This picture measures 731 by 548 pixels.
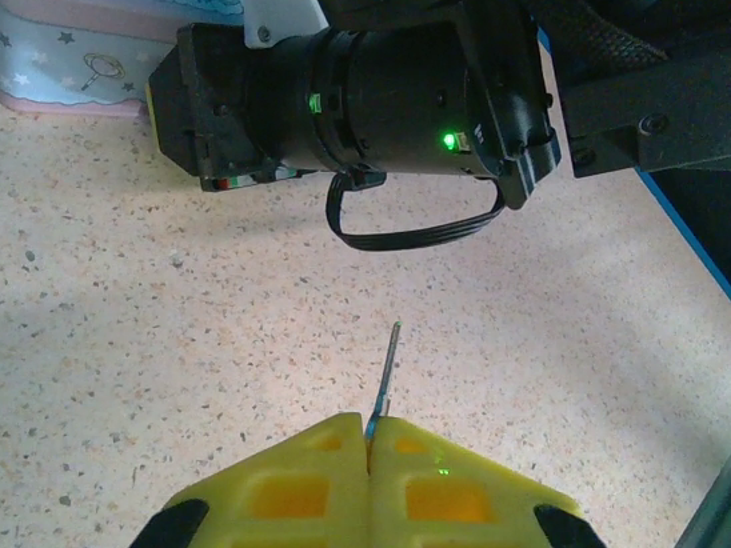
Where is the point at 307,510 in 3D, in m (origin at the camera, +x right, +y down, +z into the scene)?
(-0.008, 0.033, 0.074)

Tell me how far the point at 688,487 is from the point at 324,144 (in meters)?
0.400

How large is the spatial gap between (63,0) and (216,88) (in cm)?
8.3

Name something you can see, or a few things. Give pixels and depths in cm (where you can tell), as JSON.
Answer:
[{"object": "key", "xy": [390, 367]}, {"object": "pale cartoon tin", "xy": [70, 18], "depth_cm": 22.6}]

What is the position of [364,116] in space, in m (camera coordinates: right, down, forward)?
(0.000, -0.054, 0.177)

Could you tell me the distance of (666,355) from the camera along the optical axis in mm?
488

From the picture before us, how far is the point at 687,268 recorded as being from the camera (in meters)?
0.622

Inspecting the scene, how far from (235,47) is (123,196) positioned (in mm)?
107

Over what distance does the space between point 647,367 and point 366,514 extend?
1.547ft

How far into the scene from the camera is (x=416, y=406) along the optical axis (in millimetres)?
303

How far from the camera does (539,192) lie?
0.516 m

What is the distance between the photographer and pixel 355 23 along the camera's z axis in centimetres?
14.6

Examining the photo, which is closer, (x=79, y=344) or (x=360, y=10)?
(x=360, y=10)

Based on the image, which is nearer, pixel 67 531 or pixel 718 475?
pixel 67 531

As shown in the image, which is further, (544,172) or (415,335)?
(415,335)

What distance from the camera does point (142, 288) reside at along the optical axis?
0.816ft

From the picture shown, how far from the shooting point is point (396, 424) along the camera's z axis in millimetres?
87

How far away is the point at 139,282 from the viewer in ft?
0.819
